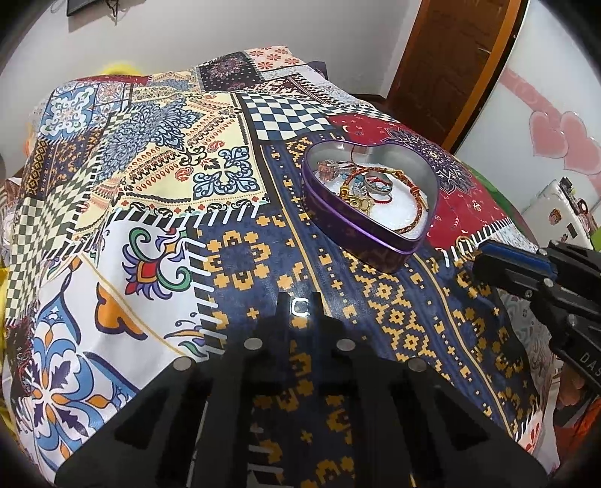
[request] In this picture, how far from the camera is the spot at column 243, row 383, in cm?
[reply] I'd say 6.0 cm.
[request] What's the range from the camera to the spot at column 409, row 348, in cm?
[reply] About 11.1 cm from the camera.
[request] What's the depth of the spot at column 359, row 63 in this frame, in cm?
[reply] It's 136.6 cm away.
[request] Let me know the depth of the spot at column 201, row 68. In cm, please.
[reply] Depth: 46.8 cm.
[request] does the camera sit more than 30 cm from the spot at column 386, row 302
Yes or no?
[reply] No.
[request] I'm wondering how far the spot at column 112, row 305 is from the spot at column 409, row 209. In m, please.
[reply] The distance is about 0.184 m.
